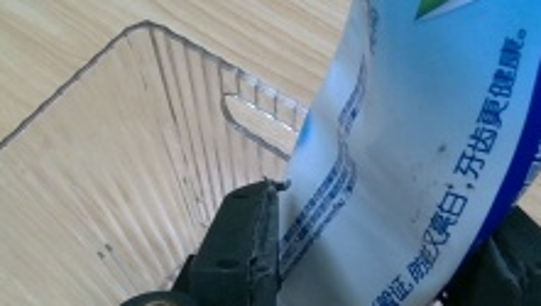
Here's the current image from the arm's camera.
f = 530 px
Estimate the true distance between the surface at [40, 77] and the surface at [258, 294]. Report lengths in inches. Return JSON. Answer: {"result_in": 10.4}
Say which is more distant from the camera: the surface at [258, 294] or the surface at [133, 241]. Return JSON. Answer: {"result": "surface at [133, 241]"}
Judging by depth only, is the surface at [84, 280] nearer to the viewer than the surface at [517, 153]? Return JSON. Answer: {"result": false}
